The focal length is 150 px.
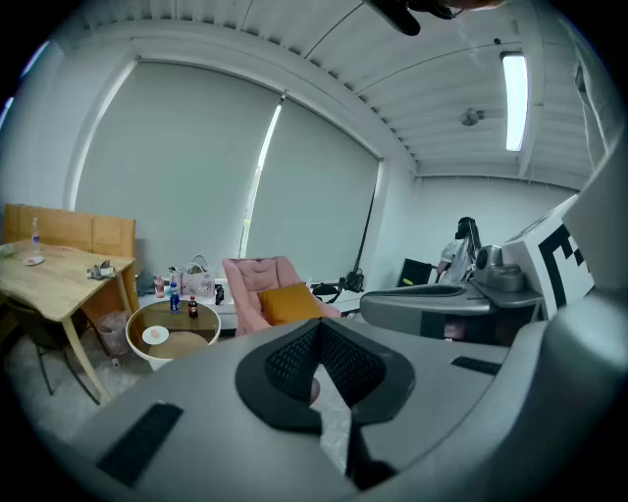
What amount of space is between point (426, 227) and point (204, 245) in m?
3.359

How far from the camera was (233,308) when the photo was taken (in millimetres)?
1147

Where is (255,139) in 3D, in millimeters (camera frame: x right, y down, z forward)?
(-551, -1003, 1127)

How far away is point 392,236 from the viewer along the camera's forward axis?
2.337m

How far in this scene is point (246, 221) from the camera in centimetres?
128.9

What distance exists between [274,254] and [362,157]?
5.931 feet

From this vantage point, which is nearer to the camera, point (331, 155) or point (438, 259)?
point (331, 155)

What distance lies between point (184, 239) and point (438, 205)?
3.691m

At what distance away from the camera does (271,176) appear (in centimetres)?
128.1

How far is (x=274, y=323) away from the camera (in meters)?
0.842

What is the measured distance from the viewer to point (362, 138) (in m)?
1.716

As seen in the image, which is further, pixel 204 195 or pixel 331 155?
pixel 331 155

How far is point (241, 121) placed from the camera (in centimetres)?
100.1

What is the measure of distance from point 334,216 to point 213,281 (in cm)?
150.2

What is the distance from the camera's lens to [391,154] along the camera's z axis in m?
1.972

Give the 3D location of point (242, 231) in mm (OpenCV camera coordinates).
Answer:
(-678, -154, 1296)

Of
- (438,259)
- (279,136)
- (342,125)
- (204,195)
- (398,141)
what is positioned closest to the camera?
(204,195)

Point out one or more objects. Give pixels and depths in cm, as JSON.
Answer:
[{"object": "pillow", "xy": [287, 304], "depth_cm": 94.5}]
